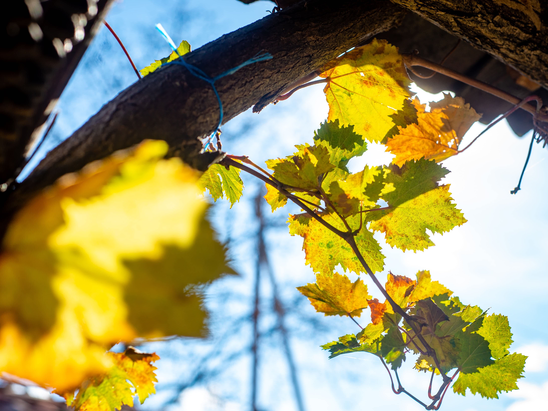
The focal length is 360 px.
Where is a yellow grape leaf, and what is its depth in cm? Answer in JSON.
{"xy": [83, 275], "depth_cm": 18.3}
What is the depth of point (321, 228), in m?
0.38
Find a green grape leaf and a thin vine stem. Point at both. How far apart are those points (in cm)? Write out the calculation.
Green grape leaf: at (367, 88), depth ≈ 38.3 cm
Thin vine stem: at (355, 249), depth ≈ 34.4 cm
Offset across the image ≈ 16.9 cm
Depth offset = 38.3 - 34.4 = 3.9 cm
Straight-line distance = sqrt(offset across the image^2 + depth offset^2) = sqrt(16.9^2 + 3.9^2) = 17.3 cm
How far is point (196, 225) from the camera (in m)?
0.19
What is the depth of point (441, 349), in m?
0.35
